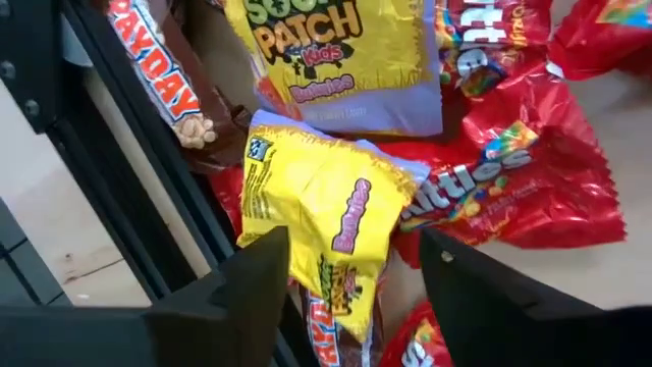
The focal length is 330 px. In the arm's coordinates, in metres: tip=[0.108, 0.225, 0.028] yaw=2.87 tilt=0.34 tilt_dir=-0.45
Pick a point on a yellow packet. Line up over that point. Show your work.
Yellow packet: pixel (326, 220)
Where the gripper would land: (358, 243)
Gap right in the image ~ -0.011 m
Gap up in the image ~ 0.007 m
Image right, in the arm's axes = (cos(yaw), sin(yaw)) = (cos(2.87), sin(2.87)) = (-0.963, 0.268)
Image up, in the arm's axes = (-sin(yaw), cos(yaw)) = (-0.268, -0.963)
Move = gap right * image right + gap up * image up = -0.011 * (-0.963, 0.268) + 0.007 * (-0.268, -0.963) = (0.009, -0.010) m
New position = tip + move = (0.108, 0.225) + (0.009, -0.010) = (0.117, 0.215) m
Length of the move = sqrt(0.009**2 + (-0.010)**2) = 0.013 m
Lined up before moving (within 0.02 m)? 0.013 < 0.02, so yes
